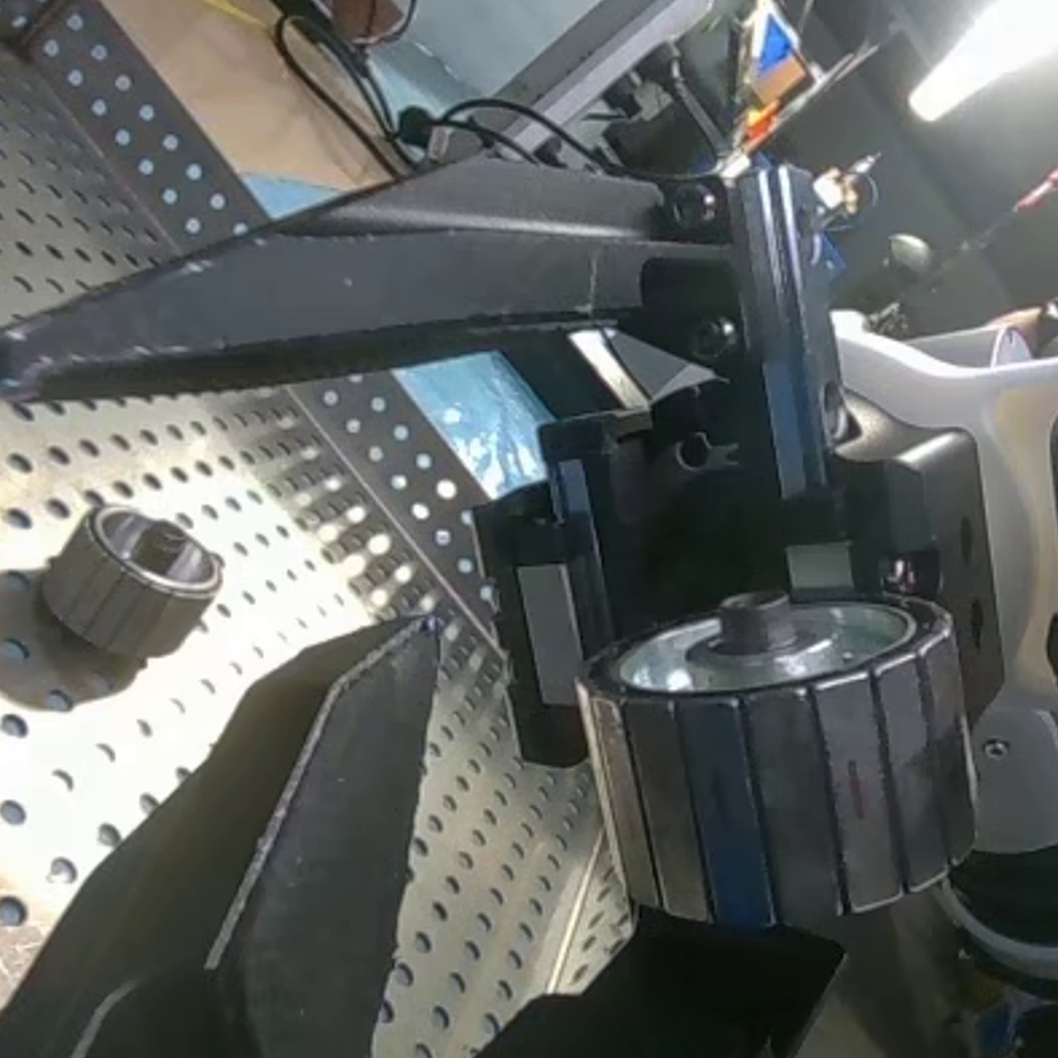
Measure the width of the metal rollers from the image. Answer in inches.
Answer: 1.3
